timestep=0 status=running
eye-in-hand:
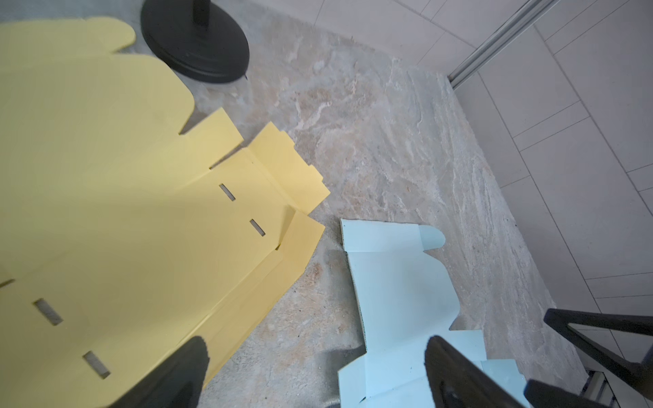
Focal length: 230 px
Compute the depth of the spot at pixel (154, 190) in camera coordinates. Maybe 20.5 cm.
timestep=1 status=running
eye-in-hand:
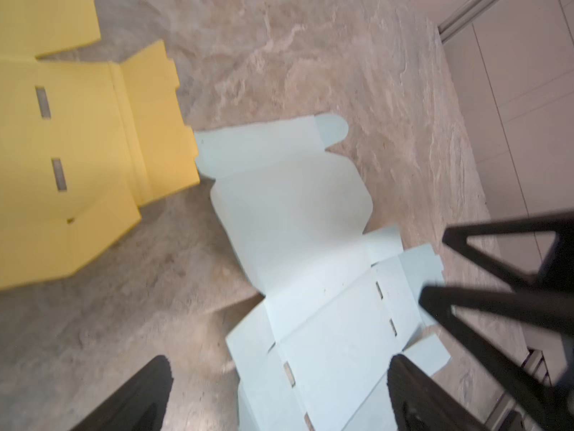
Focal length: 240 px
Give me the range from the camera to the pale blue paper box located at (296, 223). Maybe 24.4 cm.
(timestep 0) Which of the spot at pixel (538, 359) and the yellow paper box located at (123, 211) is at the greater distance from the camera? The farther one is the spot at pixel (538, 359).
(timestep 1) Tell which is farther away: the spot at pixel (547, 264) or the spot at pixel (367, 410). the spot at pixel (367, 410)
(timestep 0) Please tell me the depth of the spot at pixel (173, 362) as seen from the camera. Around 7.7 cm.
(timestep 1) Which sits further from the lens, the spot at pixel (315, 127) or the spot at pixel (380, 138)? Farther: the spot at pixel (380, 138)
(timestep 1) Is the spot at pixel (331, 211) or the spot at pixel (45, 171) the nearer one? The spot at pixel (45, 171) is the nearer one.
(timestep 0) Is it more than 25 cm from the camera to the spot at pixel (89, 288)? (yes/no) no
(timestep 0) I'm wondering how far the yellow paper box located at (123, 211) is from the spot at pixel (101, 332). Roughly 8.5 cm.
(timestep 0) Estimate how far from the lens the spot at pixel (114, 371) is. Estimated at 15.6 cm.
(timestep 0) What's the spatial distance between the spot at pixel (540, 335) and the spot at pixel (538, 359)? Roughly 5.2 cm.
